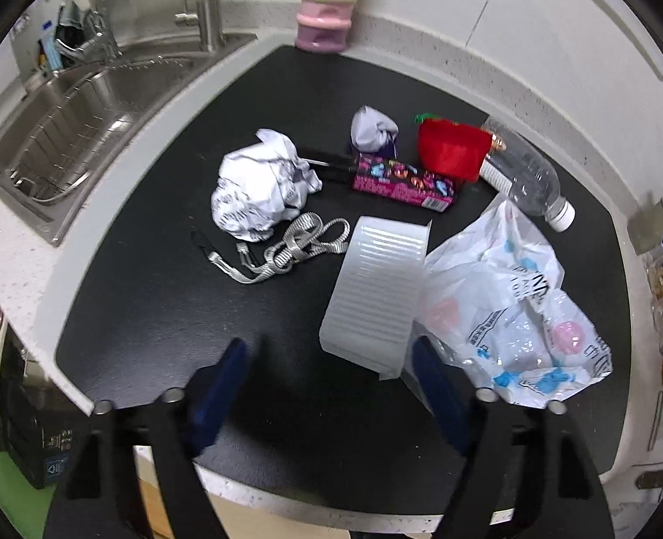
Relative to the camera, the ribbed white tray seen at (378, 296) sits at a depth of 11.5 centimetres.
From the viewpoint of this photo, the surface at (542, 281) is 10.4 centimetres away.
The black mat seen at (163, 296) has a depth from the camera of 14.2 centimetres.
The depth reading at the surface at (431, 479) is 12.3 centimetres.
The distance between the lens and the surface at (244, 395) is 13.1 centimetres.
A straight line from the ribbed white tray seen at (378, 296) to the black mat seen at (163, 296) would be 12.8 centimetres long.
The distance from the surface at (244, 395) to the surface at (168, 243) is 10.9 centimetres.
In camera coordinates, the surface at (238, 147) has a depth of 19.3 centimetres.
